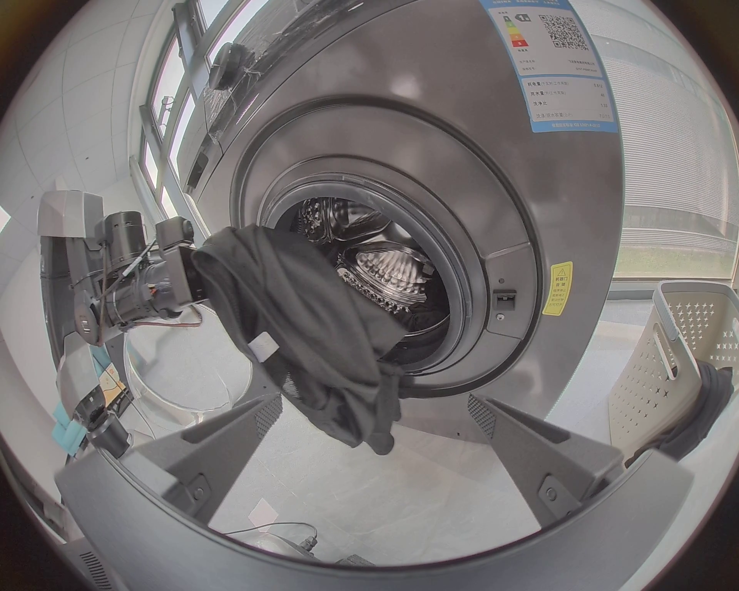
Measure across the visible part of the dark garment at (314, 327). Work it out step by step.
Actual span ≈ 11.3 cm
Opposite edges: (269, 374), (352, 289)
Apparent span = √((352 - 269)² + (374 - 289)²) = 119 px
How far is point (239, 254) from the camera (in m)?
0.157
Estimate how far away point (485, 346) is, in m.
0.212
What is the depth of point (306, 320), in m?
0.173
